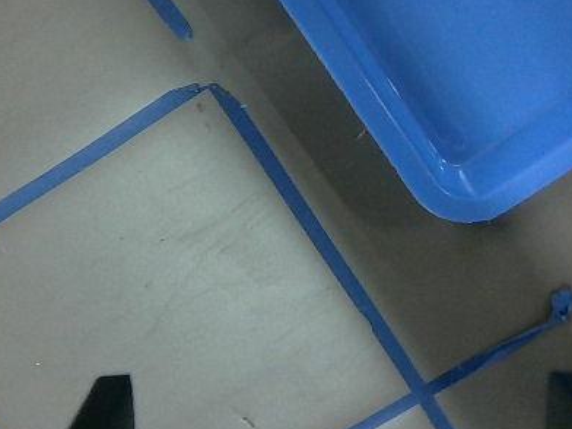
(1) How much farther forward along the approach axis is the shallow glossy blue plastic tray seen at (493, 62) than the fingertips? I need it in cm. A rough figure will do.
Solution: 23
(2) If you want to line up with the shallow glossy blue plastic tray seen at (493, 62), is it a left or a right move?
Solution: right
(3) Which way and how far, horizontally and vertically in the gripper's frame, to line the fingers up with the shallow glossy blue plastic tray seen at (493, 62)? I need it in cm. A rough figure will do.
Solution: 10 right / 8 up
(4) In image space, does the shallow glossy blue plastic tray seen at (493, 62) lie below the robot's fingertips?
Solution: no
